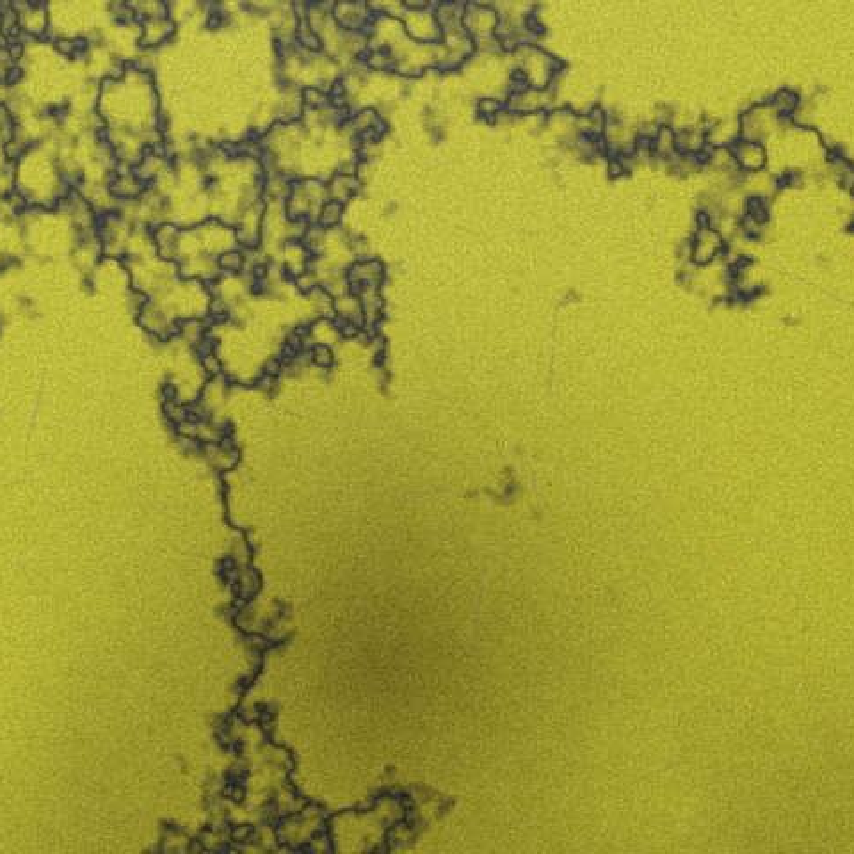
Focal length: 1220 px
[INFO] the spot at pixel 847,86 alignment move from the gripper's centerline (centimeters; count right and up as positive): [+6.8, +1.3]
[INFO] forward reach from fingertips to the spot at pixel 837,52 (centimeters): 14.8
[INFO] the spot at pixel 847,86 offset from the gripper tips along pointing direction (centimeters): 14.7
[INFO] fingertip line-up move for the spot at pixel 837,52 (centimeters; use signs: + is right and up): [+6.6, +1.8]
